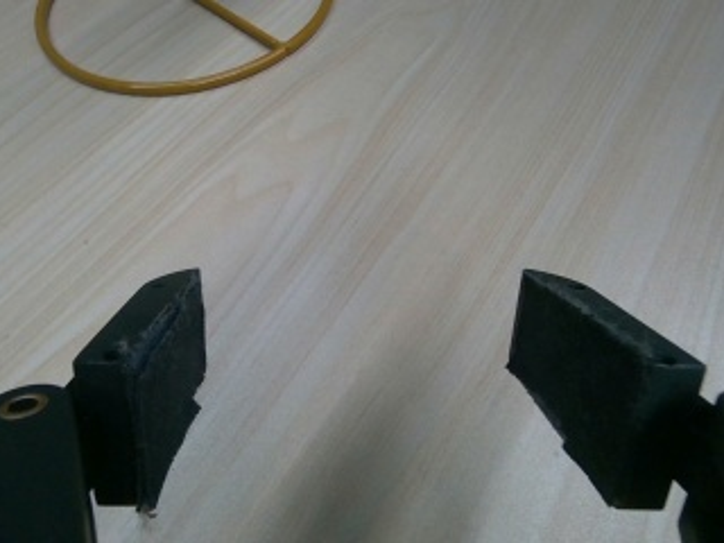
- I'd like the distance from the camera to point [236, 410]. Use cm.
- about 15.1 centimetres
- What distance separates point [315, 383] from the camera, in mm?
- about 157 millimetres
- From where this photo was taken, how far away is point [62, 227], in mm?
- about 183 millimetres
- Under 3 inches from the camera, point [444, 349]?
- no
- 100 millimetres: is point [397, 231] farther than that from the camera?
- yes
